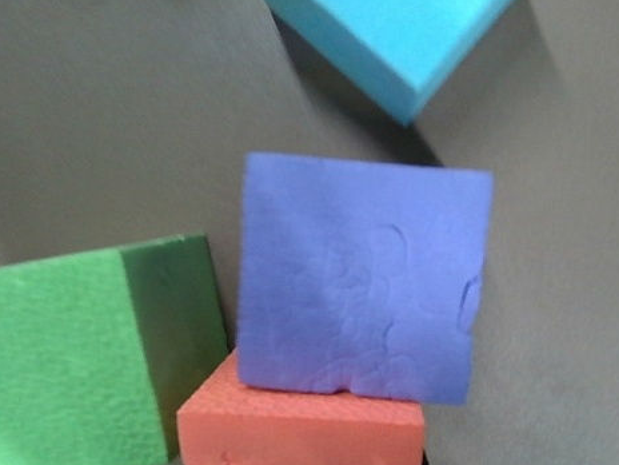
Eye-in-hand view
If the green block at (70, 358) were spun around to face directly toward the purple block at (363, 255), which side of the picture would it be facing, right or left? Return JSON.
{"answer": "right"}

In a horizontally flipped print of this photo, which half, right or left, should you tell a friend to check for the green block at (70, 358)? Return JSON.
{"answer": "right"}

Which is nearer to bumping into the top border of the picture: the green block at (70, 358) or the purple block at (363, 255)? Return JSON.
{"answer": "the purple block"}

